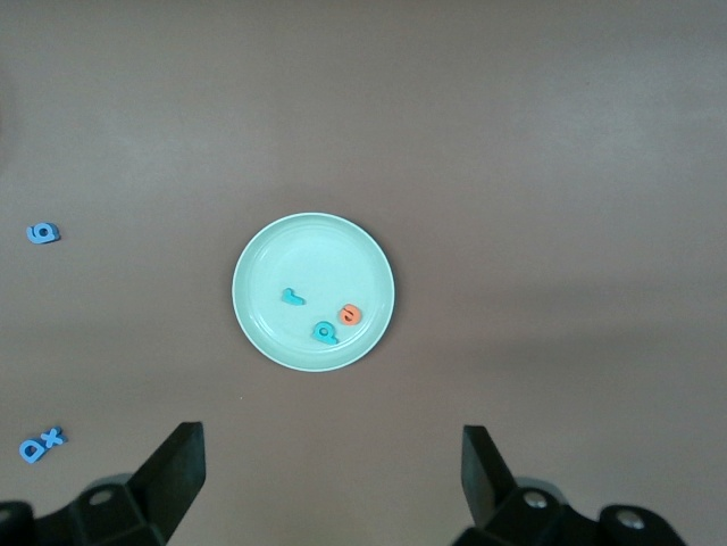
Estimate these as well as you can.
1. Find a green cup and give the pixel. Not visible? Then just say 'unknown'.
unknown
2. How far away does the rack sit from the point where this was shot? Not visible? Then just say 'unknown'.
unknown
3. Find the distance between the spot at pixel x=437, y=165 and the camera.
54 centimetres.
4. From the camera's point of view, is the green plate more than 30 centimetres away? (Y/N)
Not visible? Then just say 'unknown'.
Y.
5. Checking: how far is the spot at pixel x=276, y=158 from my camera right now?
54 centimetres.
